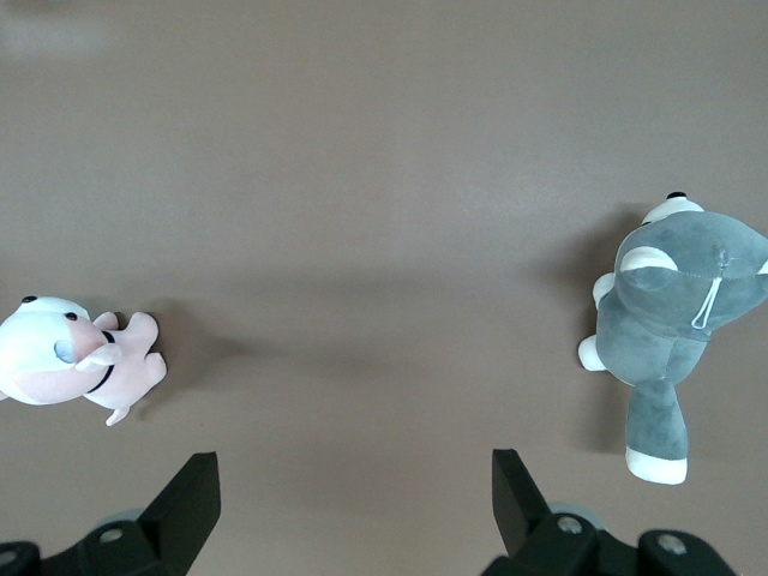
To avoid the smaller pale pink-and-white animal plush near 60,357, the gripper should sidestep right.
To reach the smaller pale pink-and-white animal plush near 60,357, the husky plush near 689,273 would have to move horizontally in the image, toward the left.
